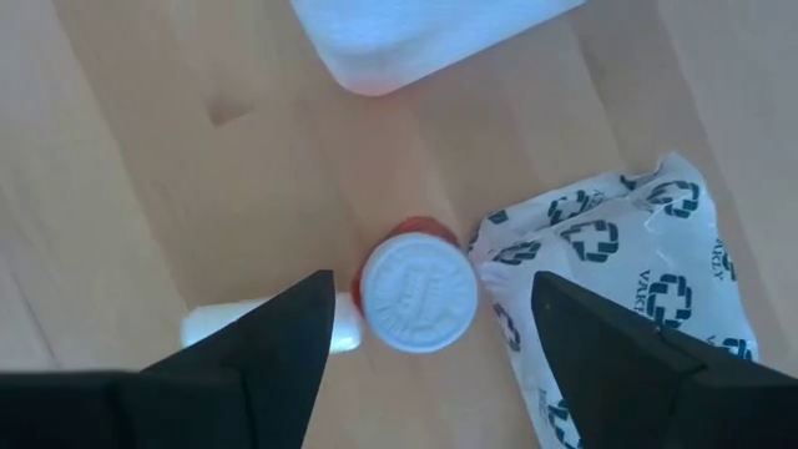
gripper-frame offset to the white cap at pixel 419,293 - 0.5 cm left, then 0.3 cm up, then 0.5 cm back
